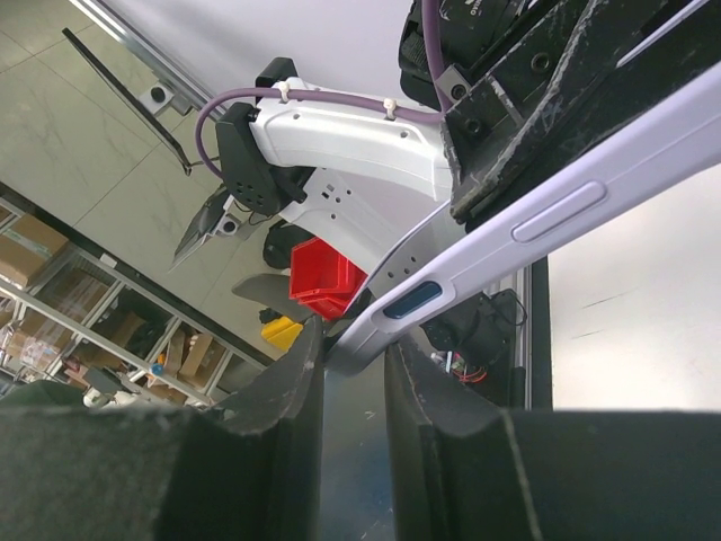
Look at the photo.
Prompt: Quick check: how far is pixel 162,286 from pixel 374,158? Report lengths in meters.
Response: 2.68 m

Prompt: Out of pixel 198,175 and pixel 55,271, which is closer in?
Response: Pixel 55,271

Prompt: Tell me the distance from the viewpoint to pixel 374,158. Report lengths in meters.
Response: 0.33 m

